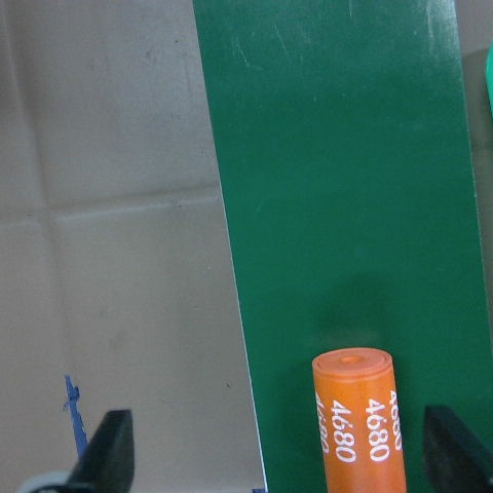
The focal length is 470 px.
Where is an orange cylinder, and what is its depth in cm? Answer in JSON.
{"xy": [359, 417], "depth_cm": 23.2}
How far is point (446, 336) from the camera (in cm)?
28.6
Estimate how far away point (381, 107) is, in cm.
27.7
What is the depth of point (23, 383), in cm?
39.7
